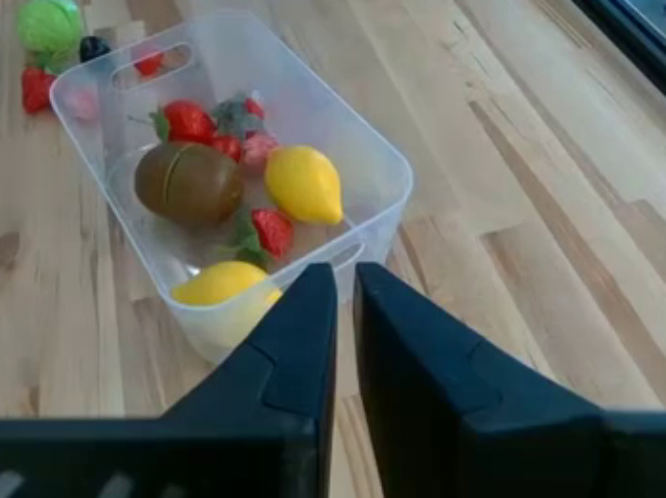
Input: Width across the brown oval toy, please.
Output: roughly 6.4cm
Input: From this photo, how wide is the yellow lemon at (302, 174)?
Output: roughly 4.1cm
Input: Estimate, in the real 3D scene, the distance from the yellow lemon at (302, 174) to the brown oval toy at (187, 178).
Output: roughly 7.0cm
